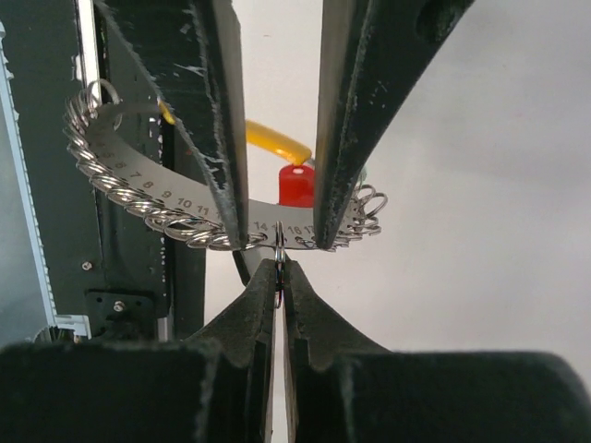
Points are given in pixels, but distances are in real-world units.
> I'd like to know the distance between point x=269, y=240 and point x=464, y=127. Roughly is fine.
26 centimetres.
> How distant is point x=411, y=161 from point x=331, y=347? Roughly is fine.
31 centimetres.
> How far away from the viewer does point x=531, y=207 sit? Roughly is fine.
38 centimetres.
